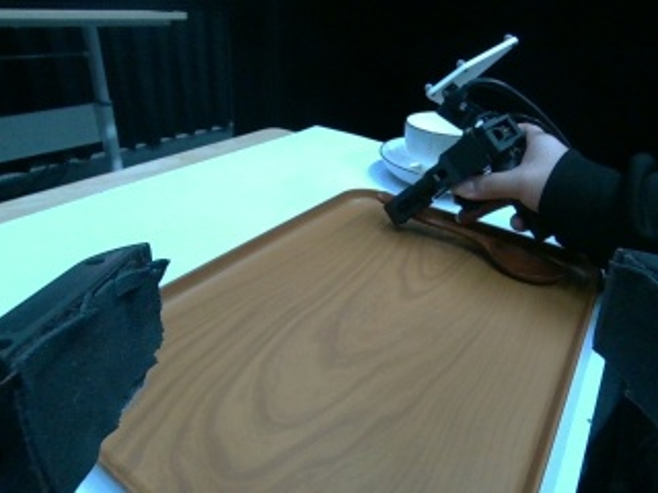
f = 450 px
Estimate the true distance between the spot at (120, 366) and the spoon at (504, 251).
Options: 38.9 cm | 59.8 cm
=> 38.9 cm
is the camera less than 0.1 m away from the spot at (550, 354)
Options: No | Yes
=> No
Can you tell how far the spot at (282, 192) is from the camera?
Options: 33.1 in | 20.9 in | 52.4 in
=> 20.9 in
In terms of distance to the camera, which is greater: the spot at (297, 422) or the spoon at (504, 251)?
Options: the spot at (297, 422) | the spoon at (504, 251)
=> the spoon at (504, 251)
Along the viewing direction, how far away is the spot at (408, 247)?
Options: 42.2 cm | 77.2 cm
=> 42.2 cm
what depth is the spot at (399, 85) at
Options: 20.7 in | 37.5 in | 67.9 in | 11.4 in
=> 37.5 in
